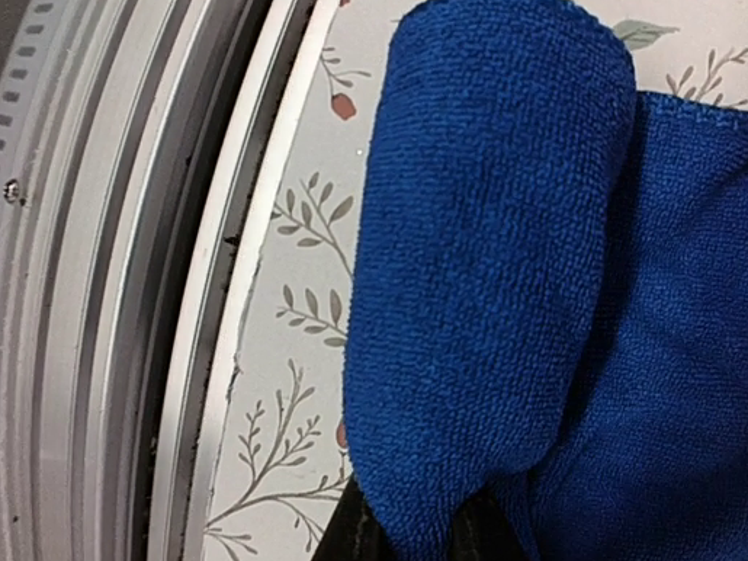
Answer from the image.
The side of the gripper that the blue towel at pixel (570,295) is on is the right.
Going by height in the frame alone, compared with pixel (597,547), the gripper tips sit higher.
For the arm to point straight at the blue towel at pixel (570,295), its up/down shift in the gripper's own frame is 46 mm up.
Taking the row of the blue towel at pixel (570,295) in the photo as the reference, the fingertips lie below it.
